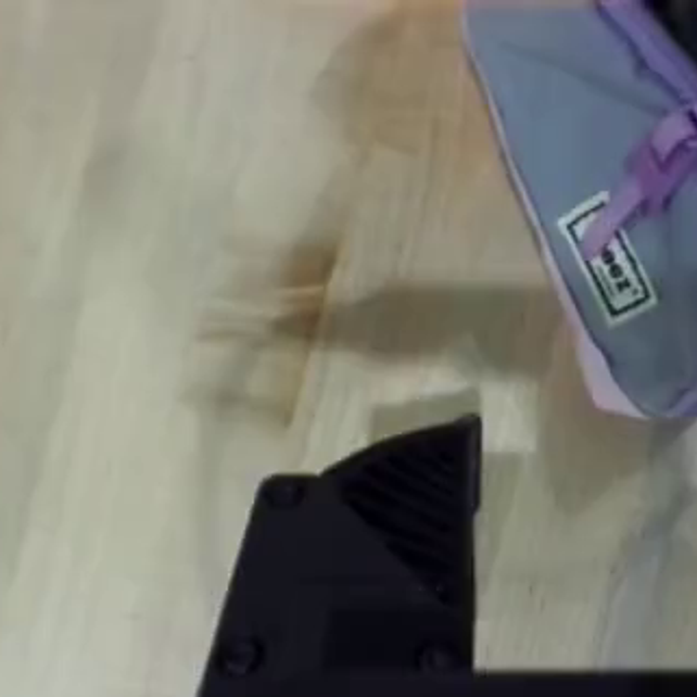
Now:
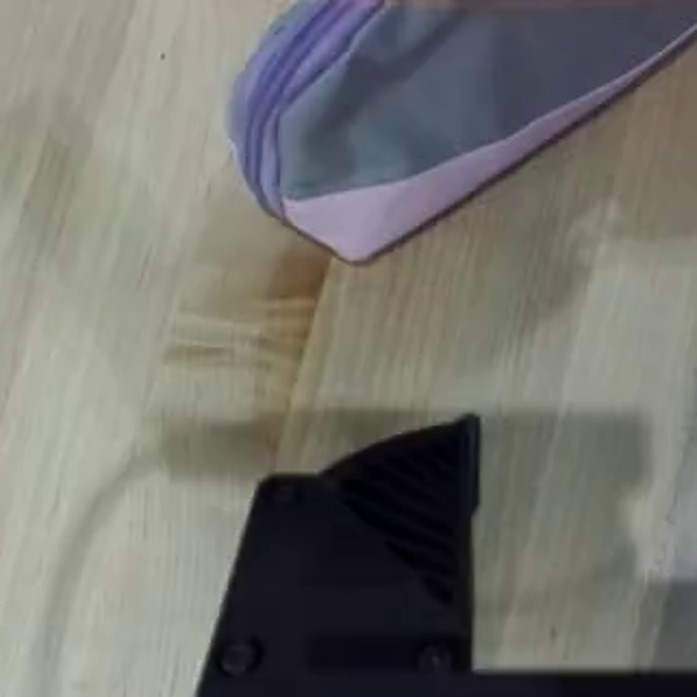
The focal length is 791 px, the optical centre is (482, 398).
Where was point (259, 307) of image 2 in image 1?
[275, 293]
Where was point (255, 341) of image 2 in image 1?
[271, 324]
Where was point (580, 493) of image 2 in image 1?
[562, 466]
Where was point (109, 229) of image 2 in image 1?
[146, 222]
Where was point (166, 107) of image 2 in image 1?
[192, 107]
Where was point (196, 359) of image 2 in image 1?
[224, 340]
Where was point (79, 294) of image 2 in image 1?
[123, 281]
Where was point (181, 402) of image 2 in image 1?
[212, 378]
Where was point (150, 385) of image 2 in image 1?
[186, 363]
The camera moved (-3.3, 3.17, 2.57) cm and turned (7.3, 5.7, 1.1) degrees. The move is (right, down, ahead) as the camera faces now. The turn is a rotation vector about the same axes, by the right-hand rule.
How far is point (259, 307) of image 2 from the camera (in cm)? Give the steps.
Same point in image 1: (275, 293)
Lens distortion: small
Corrected for the turn = (275, 293) rotated by (-7.3, -5.7, -1.1) degrees = (189, 398)
Shift in y = 398 - 307 = 91 px
Pixels from centre = 398 - 398 = 0 px
Depth = (focal length * move down - pixels from centre * move ahead) / shift = (791 * 3.17 - 0 * 2.57) / 91 = (2507.47 - 0) / 91 = 2507.47 / 91 = 27.6 cm
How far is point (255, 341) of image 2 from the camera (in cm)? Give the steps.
Same point in image 1: (271, 324)
Lens distortion: small
Corrected for the turn = (271, 324) rotated by (-7.3, -5.7, -1.1) degrees = (184, 429)
Shift in y = 429 - 341 = 88 px
Pixels from centre = 429 - 398 = 31 px
Depth = (focal length * move down - pixels from centre * move ahead) / shift = (791 * 3.17 - 31 * 2.57) / 88 = (2507.47 - 79.67) / 88 = 2427.8 / 88 = 27.6 cm
